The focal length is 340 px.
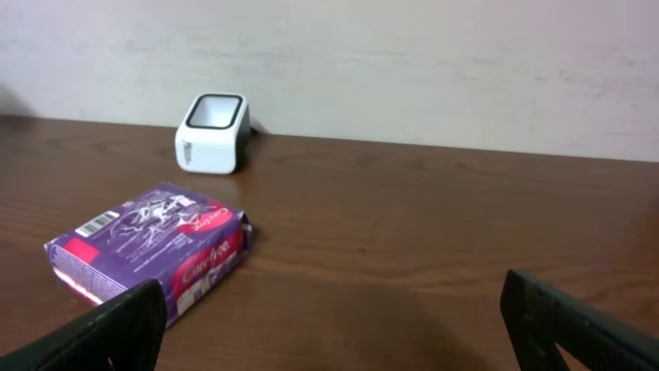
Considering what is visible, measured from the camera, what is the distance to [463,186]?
478 mm

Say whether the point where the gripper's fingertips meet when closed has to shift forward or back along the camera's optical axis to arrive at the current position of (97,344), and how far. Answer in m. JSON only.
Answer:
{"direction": "back", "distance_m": 0.028}

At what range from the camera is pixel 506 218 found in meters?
0.411

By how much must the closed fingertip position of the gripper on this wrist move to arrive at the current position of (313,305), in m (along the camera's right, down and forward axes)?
(-0.011, 0.072, 0.198)

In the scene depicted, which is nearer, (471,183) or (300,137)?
(471,183)

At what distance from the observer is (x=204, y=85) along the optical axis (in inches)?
23.28

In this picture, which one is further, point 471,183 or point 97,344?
point 471,183

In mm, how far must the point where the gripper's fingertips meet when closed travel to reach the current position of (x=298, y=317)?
204

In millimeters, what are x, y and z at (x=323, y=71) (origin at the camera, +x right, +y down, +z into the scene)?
(-4, -187, 555)

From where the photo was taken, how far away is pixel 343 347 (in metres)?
0.259

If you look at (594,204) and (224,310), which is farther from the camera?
(594,204)

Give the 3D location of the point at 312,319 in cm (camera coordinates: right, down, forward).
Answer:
(-1.2, 11.4, 28.1)

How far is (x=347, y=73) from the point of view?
0.553 metres

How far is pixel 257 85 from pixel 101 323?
0.554 meters

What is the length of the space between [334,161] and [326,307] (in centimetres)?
28.3

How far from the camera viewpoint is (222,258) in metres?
0.299

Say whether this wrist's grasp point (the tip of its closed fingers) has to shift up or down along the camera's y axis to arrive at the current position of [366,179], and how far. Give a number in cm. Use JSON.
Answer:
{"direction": "up", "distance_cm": 4.1}

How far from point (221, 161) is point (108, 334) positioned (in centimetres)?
42.0

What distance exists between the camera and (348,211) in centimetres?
41.5

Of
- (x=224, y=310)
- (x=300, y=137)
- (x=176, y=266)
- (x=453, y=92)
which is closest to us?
(x=176, y=266)

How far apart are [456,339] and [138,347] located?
255 millimetres

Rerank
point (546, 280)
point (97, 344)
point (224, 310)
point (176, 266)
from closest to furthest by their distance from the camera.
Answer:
point (97, 344)
point (176, 266)
point (224, 310)
point (546, 280)

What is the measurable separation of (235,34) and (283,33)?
0.081m

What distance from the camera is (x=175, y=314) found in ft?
0.869

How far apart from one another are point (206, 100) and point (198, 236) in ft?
0.970

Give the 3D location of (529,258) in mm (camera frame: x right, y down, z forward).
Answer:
(216, 79, 352)

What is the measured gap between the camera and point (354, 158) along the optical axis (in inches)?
21.43
